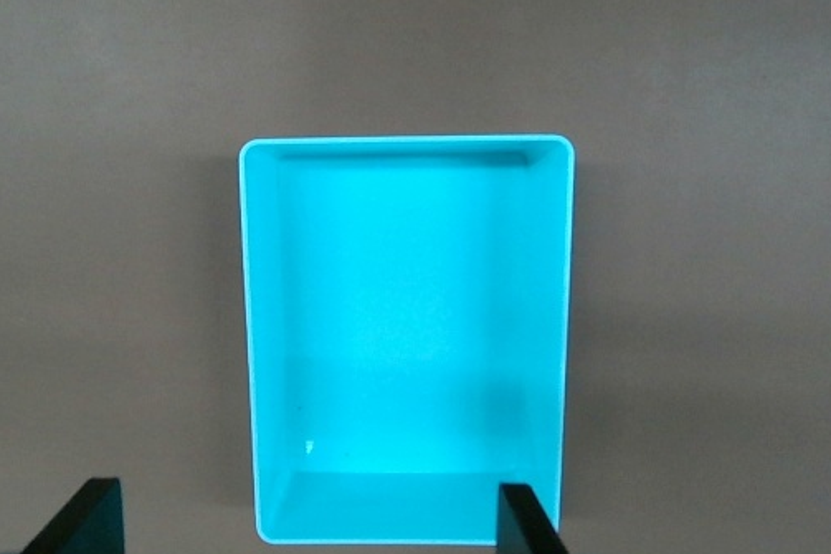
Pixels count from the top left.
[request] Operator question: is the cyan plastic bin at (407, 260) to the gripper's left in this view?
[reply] no
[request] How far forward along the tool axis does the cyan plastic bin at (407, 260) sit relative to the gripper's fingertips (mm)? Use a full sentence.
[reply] The along-axis distance from the fingertips to the cyan plastic bin at (407, 260) works out to 408 mm.
